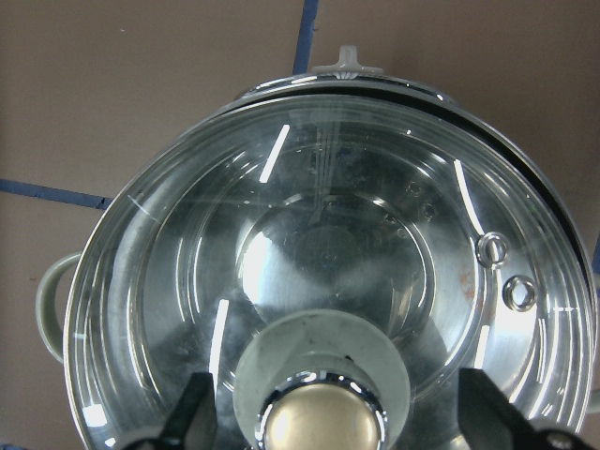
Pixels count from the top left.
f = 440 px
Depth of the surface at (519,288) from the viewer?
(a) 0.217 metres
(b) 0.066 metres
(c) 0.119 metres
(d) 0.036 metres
(a) 0.217 metres
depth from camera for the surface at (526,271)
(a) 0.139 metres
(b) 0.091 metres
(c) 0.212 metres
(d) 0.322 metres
(c) 0.212 metres
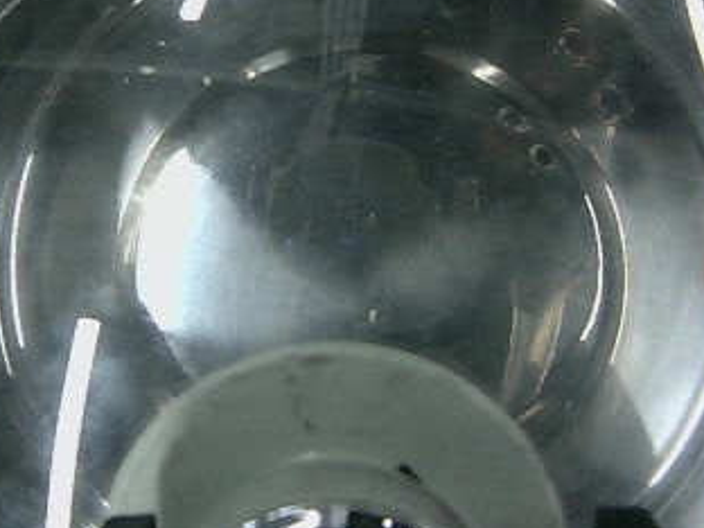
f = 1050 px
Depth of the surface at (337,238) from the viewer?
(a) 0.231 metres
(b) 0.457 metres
(a) 0.231 metres
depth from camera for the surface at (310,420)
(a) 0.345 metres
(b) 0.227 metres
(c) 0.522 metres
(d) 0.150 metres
(d) 0.150 metres
